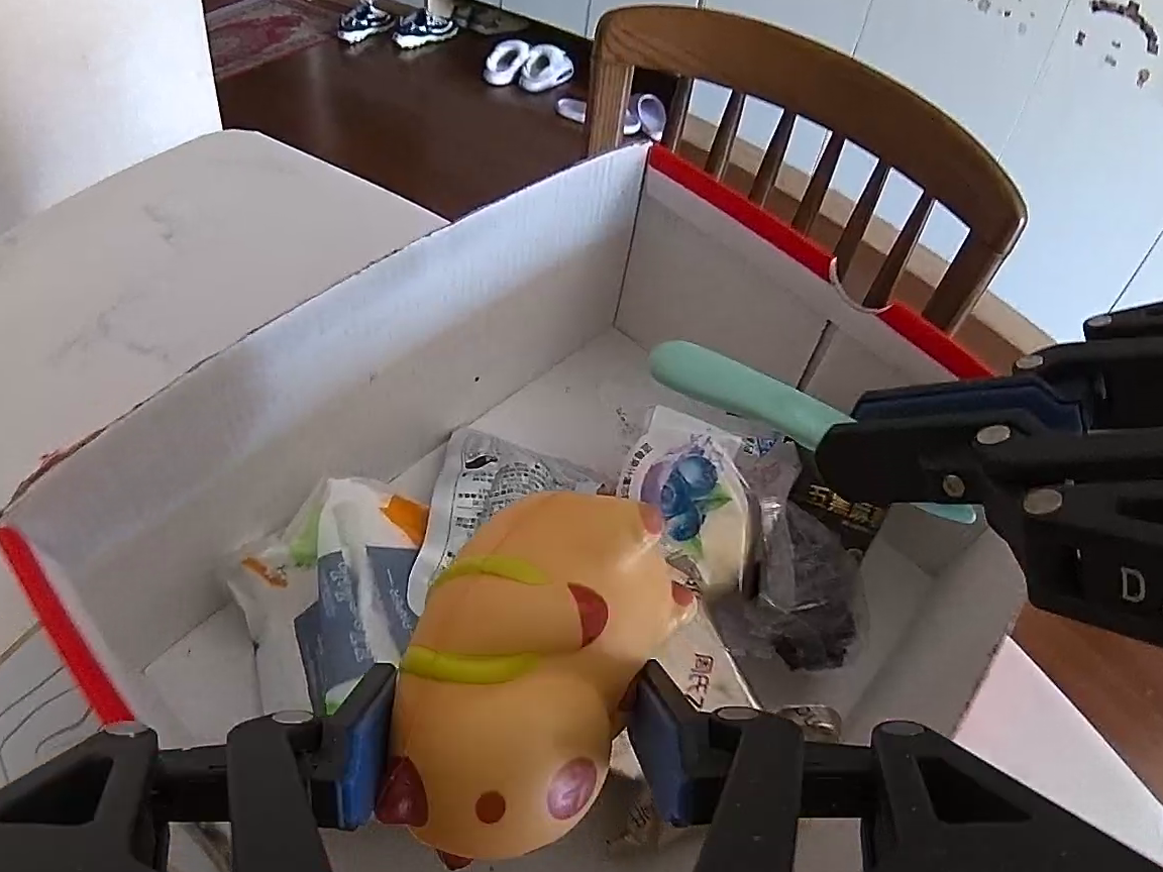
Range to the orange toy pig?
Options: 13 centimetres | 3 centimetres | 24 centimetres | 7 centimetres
13 centimetres
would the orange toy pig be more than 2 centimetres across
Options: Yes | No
Yes
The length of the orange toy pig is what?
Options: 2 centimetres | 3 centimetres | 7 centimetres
7 centimetres
